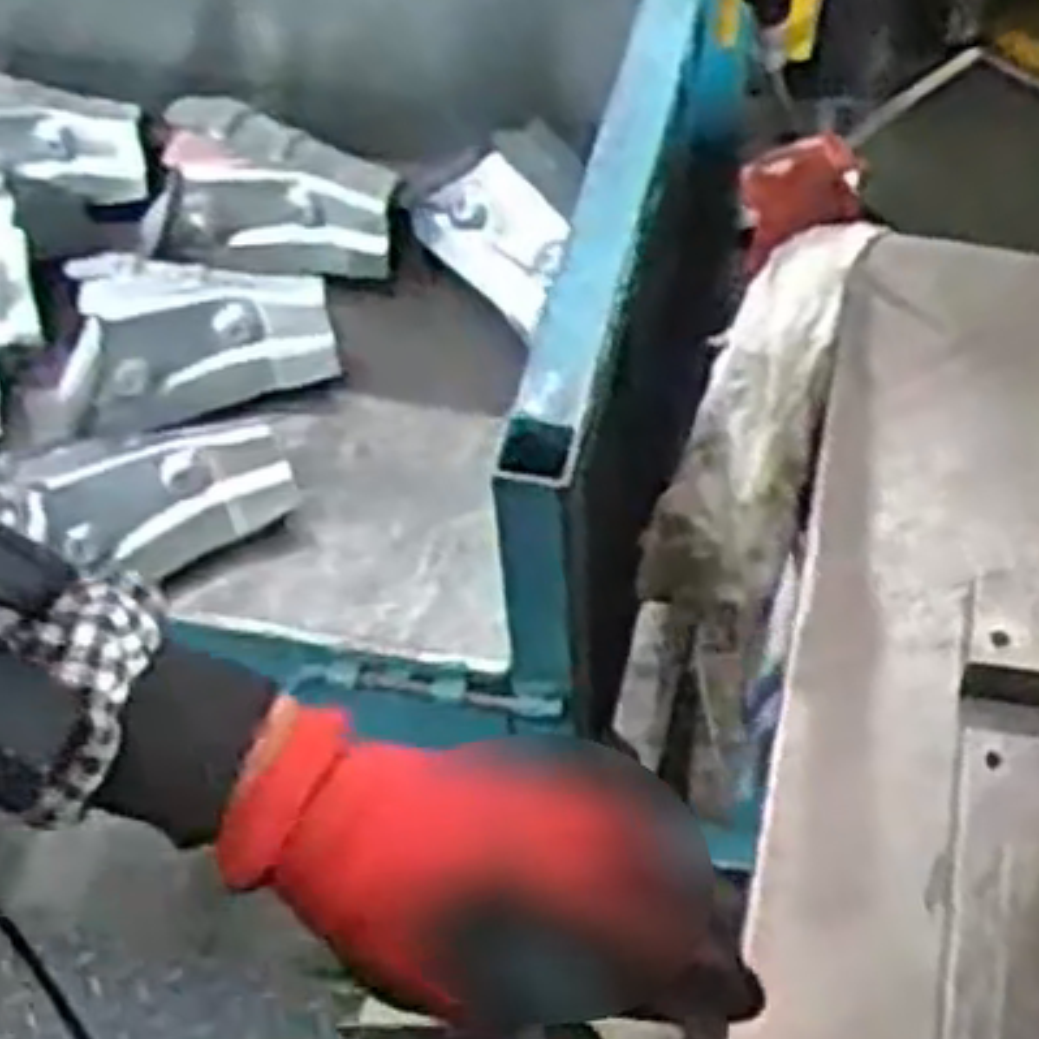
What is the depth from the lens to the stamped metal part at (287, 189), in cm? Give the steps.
Opposite edges: (161, 156), (399, 187)
Real size across the line of sight: about 20.4 cm
Size in pixels = sqrt((399 - 161)^2 + (187 - 156)^2) = 240 px
Focal length: about 1660 px
Distance from the camera = focal length * real size / size in pixels = 1660 * 20.4 / 240 = 141.1 cm
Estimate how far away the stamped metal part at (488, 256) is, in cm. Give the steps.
Opposite edges: (415, 196), (540, 317)
Real size across the line of sight: about 14.5 cm
Size in pixels = sqrt((540 - 415)^2 + (317 - 196)^2) = 174 px
Distance from the camera = focal length * real size / size in pixels = 1660 * 14.5 / 174 = 138.3 cm
